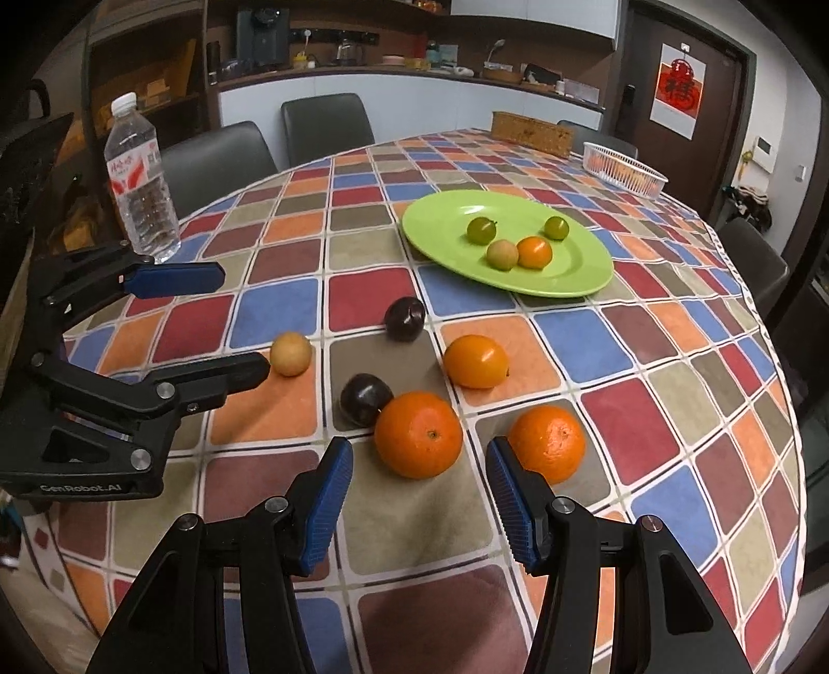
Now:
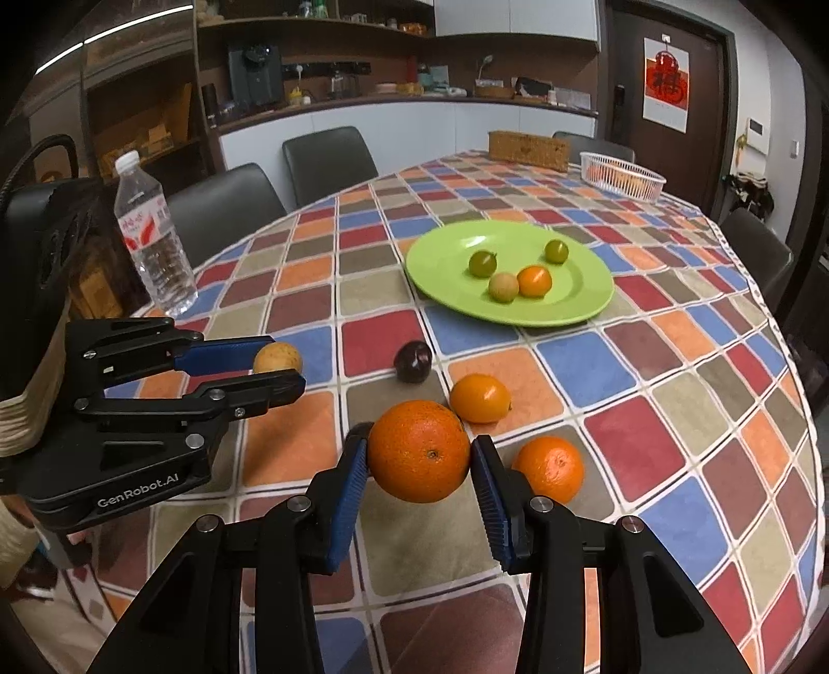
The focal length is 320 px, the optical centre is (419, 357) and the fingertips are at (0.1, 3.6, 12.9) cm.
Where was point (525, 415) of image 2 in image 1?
[520, 384]
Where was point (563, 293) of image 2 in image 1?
[561, 269]
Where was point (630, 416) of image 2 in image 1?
[626, 397]
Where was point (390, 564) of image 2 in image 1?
[373, 539]
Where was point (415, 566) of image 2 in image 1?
[400, 542]
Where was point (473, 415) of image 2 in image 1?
[468, 379]
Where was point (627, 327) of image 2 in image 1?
[624, 310]
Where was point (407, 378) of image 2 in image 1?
[397, 335]
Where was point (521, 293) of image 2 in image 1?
[520, 263]
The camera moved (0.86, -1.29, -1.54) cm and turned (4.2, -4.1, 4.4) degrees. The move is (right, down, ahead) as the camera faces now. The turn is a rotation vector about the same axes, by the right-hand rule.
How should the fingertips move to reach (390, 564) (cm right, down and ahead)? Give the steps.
In image 1: (373, 539)
Lens distortion: large, but it mostly cancels out here
With the camera's turn undone = (373, 539) rotated by (-4.2, 4.1, -4.4) degrees = (410, 572)
Parallax in x = 410 - 390 = 20 px
Pixels from centre = 410 - 419 = -9 px
Depth = (focal length * move right - pixels from centre * move ahead) / parallax = (320 * 0.86 - (-9) * (-1.54)) / 20 = (275.2 - 13.86) / 20 = 261.34 / 20 = 13.1 cm
Right of the camera ≈ -1.4 cm
Down from the camera ≈ 10.1 cm
Offset = (right, down, depth) - fingertips = (-1.4, 10.1, 13.1) - (0.1, 3.6, 12.9) = (-1.5, 6.5, 0.2) cm
Between the fingers? no
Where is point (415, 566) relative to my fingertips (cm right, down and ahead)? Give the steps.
In image 1: (400, 542)
Lens distortion: large, but it mostly cancels out here
With the camera's turn undone = (400, 542) rotated by (-4.2, 4.1, -4.4) degrees = (438, 575)
Parallax in x = 438 - 415 = 23 px
Pixels from centre = 438 - 419 = 19 px
Depth = (focal length * move right - pixels from centre * move ahead) / parallax = (320 * 0.86 - 19 * (-1.54)) / 23 = (275.2 - (-29.26)) / 23 = 304.46 / 23 = 13.2 cm
Right of the camera ≈ -0.2 cm
Down from the camera ≈ 10.2 cm
Offset = (right, down, depth) - fingertips = (-0.2, 10.2, 13.2) - (0.1, 3.6, 12.9) = (-0.3, 6.6, 0.3) cm
Between the fingers? no
